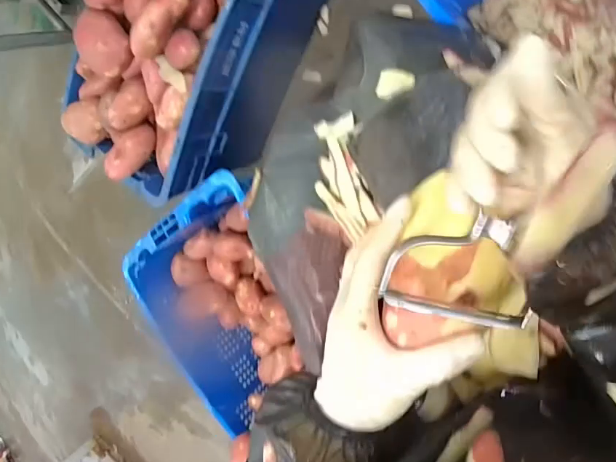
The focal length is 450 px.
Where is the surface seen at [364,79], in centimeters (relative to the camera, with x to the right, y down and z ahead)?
(4.0, -12.0, 33.9)

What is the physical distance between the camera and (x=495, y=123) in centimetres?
19.0

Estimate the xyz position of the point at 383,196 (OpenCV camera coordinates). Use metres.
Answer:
(0.060, -0.028, 0.352)

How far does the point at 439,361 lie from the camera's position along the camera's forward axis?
0.24m

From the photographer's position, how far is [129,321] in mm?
1366

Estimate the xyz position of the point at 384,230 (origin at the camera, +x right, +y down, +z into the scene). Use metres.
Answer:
(0.050, 0.000, 0.292)

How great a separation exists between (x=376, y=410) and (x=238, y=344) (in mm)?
739

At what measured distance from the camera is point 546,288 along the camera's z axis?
0.21 meters

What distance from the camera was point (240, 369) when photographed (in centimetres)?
93.0

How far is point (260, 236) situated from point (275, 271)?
39 mm

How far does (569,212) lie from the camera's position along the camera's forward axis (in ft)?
0.55

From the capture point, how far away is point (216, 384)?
3.003 ft

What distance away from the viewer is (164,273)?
853mm

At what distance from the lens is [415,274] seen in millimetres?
259

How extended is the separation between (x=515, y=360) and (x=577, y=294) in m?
0.11
